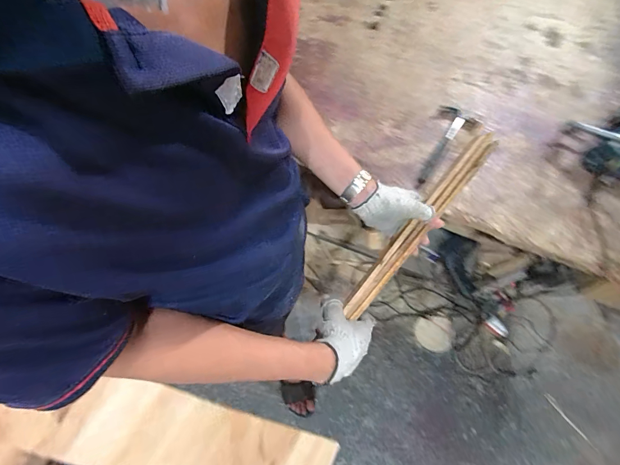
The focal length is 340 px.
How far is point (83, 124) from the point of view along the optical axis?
149mm

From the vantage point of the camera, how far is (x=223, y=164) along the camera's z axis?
248 mm

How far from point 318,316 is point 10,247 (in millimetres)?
1286

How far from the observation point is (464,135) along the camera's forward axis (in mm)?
800

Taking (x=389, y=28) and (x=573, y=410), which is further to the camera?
(x=573, y=410)

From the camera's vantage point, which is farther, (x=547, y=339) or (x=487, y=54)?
(x=547, y=339)

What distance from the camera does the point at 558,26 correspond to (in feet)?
3.138

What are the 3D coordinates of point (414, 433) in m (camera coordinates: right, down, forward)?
(0.369, 0.709, 1.209)

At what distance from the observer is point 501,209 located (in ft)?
2.403

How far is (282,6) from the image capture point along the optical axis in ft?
0.714

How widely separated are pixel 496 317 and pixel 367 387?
0.581 metres

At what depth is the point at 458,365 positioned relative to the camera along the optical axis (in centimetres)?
129.9

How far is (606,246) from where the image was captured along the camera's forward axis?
699 mm

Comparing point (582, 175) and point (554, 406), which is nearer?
point (582, 175)

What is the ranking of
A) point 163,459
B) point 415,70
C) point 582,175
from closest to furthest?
point 163,459 → point 582,175 → point 415,70

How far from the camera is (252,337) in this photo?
0.410m

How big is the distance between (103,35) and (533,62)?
42.18 inches

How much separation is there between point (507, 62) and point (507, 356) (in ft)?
3.381

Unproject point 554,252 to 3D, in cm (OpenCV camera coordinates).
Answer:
(49.8, 4.1, 69.9)

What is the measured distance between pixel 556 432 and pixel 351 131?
1.266 meters

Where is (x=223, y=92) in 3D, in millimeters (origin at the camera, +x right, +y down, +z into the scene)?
(-54, -86, 212)

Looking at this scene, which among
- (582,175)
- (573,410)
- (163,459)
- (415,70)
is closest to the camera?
(163,459)

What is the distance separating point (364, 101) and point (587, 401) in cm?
133.7
